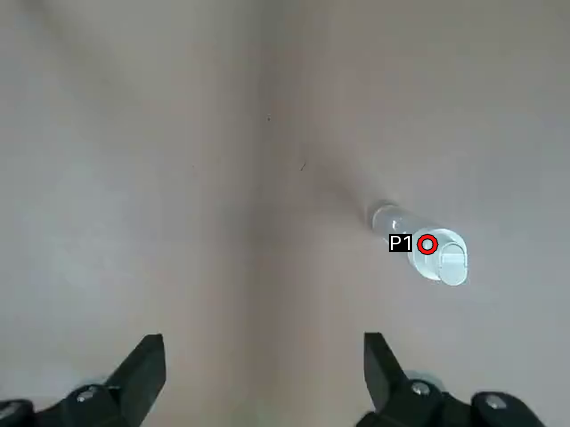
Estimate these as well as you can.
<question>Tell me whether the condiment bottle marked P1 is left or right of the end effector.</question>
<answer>right</answer>
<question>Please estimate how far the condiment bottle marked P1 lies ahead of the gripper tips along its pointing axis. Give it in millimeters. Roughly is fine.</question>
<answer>233 mm</answer>
